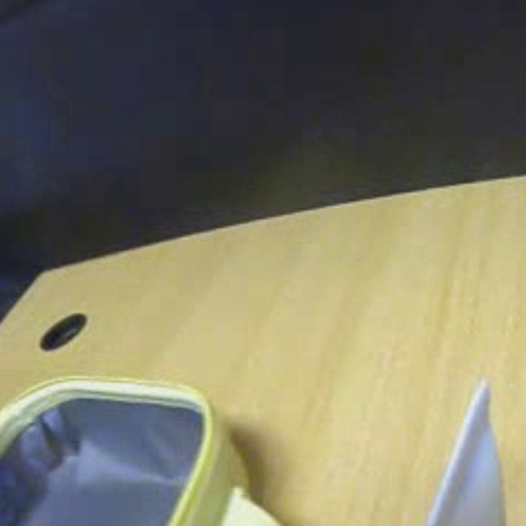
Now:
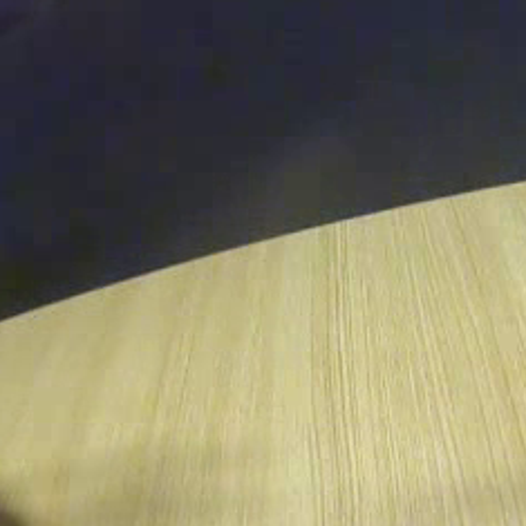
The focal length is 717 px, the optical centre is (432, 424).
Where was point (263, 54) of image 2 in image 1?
out of view
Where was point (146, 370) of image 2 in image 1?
[430, 293]
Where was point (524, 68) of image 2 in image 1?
out of view
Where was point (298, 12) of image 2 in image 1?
out of view
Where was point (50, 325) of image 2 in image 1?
[308, 238]
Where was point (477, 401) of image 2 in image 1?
out of view
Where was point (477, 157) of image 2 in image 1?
out of view
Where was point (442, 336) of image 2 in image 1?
out of view
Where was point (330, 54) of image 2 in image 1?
out of view
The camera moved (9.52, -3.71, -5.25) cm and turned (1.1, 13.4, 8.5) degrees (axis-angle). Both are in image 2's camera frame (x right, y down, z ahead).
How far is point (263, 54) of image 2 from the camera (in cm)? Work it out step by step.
In image 1: out of view, so can't triangulate
Estimated depth ≈ 44.1 cm
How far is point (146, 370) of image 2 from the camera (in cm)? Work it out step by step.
In image 1: (430, 293)
Lens distortion: too large to triangulate
Estimated depth ≈ 53.7 cm
